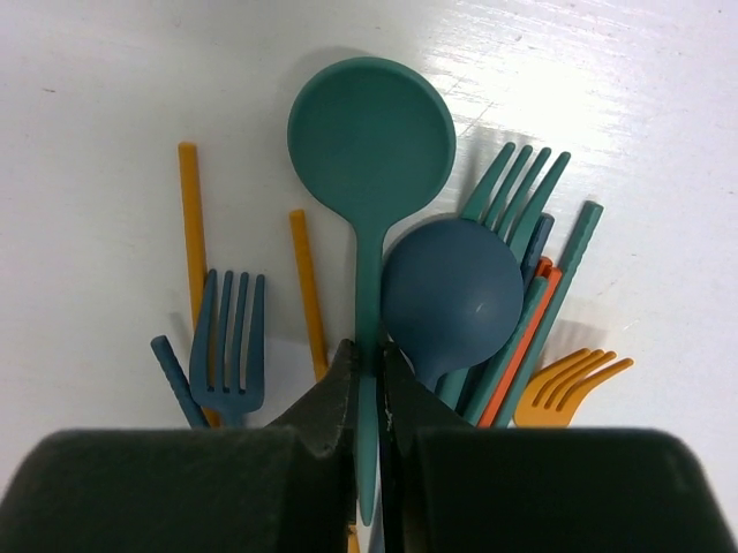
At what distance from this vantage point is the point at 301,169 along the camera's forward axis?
0.373 feet

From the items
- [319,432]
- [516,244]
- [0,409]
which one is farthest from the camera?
[0,409]

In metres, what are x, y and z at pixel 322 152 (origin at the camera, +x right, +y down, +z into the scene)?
(-0.013, -0.031, 0.112)

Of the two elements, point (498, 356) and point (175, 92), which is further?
point (498, 356)

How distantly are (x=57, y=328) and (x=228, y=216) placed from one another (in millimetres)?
71

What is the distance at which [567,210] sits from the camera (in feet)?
0.427

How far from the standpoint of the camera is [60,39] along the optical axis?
108 mm

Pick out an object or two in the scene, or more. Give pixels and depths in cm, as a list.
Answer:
- teal spoon (369, 150): 11.2 cm
- teal fork (531, 173): 12.2 cm
- blue fork (232, 399): 14.3 cm
- orange fork (571, 380): 15.5 cm
- blue spoon (452, 294): 12.2 cm

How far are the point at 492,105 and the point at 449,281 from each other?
4.7cm

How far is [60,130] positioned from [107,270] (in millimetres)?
40

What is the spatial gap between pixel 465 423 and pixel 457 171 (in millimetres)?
70

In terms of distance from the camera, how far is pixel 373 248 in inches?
4.86

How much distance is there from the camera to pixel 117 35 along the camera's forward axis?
108mm

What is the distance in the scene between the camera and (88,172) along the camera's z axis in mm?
122

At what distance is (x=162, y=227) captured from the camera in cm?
12.9

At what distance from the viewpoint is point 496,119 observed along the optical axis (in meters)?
0.119

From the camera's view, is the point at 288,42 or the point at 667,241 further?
the point at 667,241

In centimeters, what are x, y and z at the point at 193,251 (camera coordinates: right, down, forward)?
(-5.3, -0.8, 13.1)
